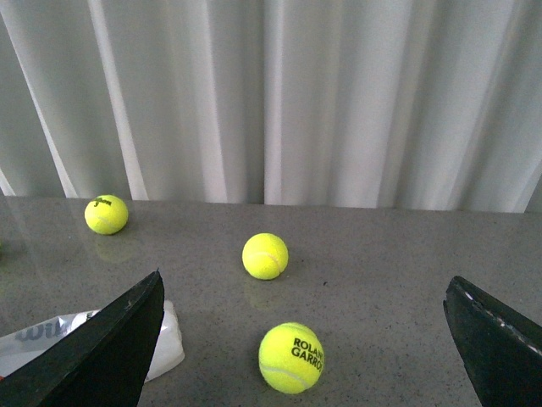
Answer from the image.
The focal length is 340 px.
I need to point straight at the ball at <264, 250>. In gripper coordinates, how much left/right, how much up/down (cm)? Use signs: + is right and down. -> (-1.8, 21.8)
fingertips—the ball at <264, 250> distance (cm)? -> 37.2
